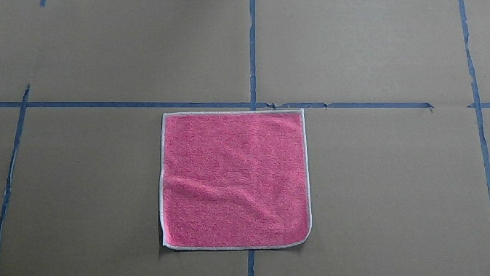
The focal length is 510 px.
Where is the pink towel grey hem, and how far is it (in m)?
(230, 180), 0.846 m
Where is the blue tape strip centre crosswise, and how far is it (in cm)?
(3, 105), 89.5 cm
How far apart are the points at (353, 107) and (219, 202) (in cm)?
29.0
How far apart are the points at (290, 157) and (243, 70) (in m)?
0.191
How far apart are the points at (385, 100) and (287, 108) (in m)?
0.175
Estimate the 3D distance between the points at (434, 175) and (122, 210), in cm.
52.1
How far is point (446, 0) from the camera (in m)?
0.982
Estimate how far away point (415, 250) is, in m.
0.811
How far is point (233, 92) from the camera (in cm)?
90.3
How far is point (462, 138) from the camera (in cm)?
88.0
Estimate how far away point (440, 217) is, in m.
0.828
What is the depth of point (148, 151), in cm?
86.5
